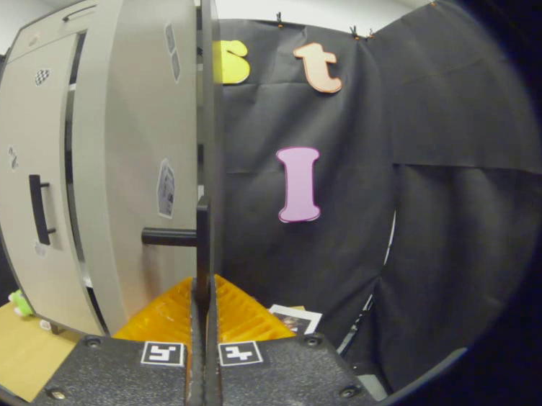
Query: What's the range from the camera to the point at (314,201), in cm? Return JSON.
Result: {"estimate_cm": 88.9}
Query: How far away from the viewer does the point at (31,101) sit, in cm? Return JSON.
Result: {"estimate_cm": 21.2}
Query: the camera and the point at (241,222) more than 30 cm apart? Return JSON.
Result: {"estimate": true}
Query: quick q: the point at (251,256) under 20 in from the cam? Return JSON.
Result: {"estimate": false}
